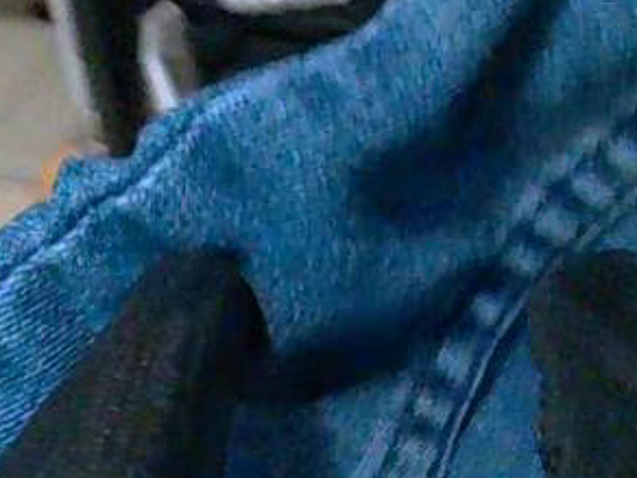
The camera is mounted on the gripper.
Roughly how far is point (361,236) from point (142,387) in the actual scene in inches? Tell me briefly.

That's roughly 1.6 in.

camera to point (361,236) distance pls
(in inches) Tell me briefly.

4.1 in or so.

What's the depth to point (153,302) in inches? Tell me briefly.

Roughly 3.4 in.

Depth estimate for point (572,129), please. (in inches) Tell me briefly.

Maybe 4.2 in.

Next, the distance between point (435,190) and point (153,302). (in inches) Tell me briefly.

Straight line: 1.5 in.

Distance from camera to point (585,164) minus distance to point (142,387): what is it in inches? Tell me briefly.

Looks like 1.5 in.

